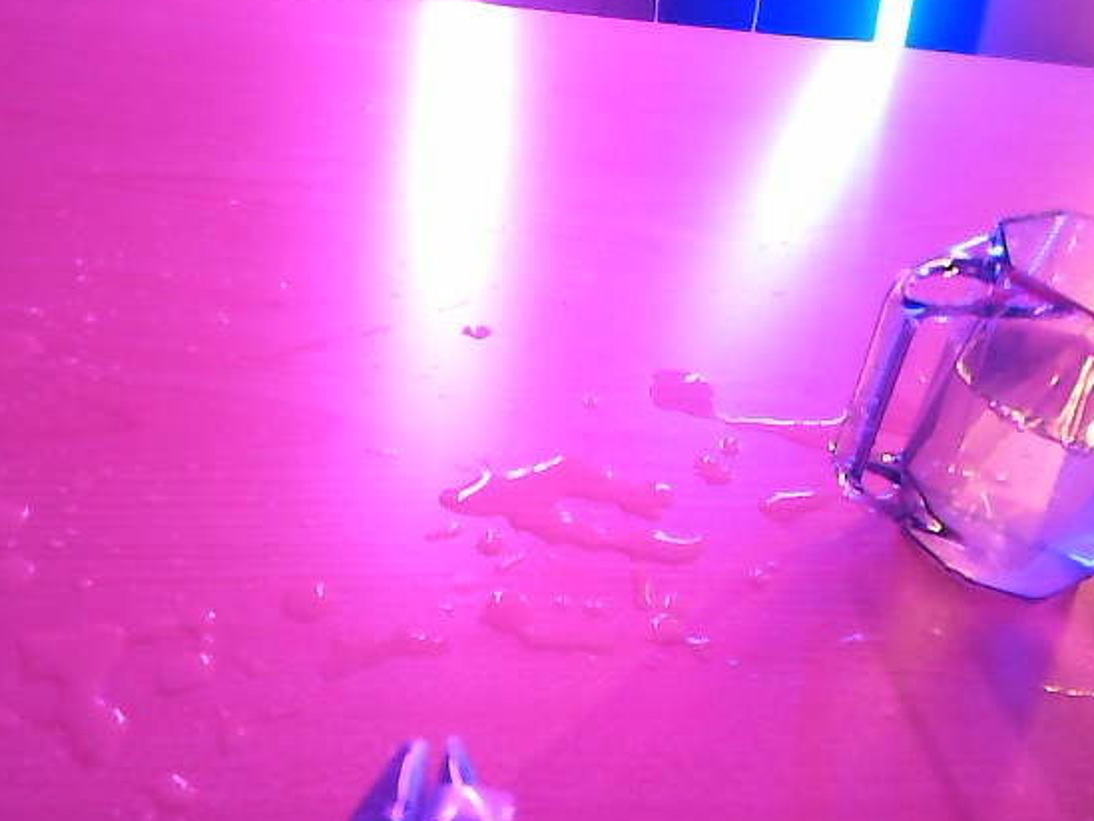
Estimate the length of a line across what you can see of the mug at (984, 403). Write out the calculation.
True span ≈ 11.3 cm
Edges: (984, 234), (984, 586)
Span in pixels = 586 − 234 = 352 px
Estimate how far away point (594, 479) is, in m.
0.32
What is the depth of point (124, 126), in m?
0.53
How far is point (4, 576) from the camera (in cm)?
26.1
